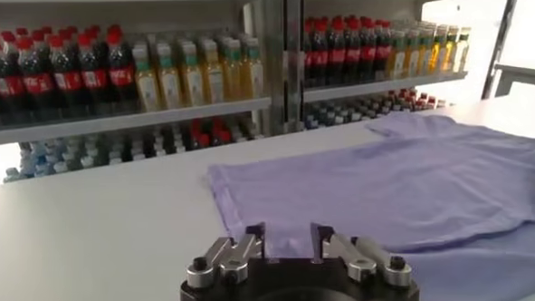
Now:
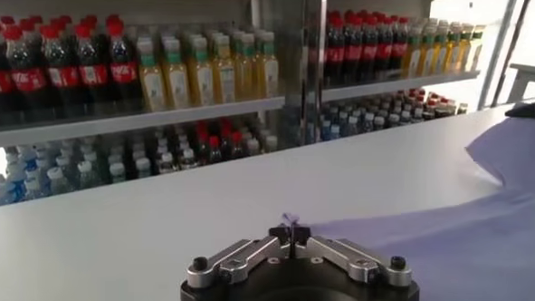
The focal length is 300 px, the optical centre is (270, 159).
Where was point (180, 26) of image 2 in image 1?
[176, 34]
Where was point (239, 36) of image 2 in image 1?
[226, 42]
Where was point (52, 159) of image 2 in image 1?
[59, 154]
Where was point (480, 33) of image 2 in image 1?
[466, 35]
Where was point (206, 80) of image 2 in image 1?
[196, 82]
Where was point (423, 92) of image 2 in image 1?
[414, 92]
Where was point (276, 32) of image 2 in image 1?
[262, 37]
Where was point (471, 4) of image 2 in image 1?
[458, 7]
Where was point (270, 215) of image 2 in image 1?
[213, 190]
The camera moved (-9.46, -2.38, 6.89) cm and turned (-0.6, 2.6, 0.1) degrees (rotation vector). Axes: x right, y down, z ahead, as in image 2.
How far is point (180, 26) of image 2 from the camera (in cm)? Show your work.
In image 1: (176, 34)
Lens distortion: small
With the camera's turn undone = (176, 34) rotated by (0.6, -2.6, -0.1) degrees = (160, 28)
Shift in x = 160 - 180 = -20 px
Pixels from centre = 160 - 270 = -110 px
Depth = (focal length * move right - pixels from centre * move ahead) / shift = (300 * (-9.46) - (-110) * 6.89) / (-20) = (-2838 - (-757.9)) / (-20) = -2080.1 / (-20) = 104.0 cm
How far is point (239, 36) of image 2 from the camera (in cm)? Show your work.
In image 1: (226, 42)
Lens distortion: small
With the camera's turn undone = (226, 42) rotated by (0.6, -2.6, -0.1) degrees = (212, 38)
Shift in x = 212 - 239 = -27 px
Pixels from centre = 212 - 270 = -58 px
Depth = (focal length * move right - pixels from centre * move ahead) / shift = (300 * (-9.46) - (-58) * 6.89) / (-27) = (-2838 - (-399.62)) / (-27) = -2438.38 / (-27) = 90.3 cm
